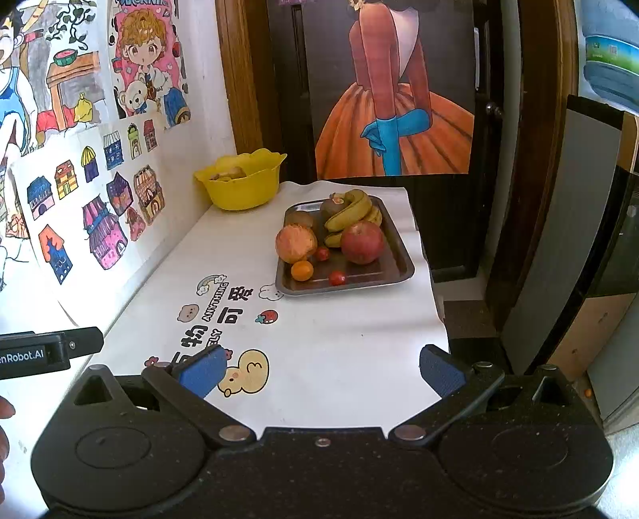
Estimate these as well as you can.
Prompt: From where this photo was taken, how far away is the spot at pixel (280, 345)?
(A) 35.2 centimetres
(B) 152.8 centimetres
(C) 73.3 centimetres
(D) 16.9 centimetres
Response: A

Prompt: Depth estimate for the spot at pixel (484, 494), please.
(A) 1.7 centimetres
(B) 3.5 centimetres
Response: B

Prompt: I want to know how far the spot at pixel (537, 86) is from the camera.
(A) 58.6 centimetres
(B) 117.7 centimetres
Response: A

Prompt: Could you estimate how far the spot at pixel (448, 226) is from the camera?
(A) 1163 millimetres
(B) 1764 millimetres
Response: A

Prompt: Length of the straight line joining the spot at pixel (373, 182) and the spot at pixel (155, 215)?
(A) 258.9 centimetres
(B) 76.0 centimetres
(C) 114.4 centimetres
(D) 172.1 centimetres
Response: B

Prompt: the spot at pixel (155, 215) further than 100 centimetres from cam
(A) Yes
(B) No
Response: B

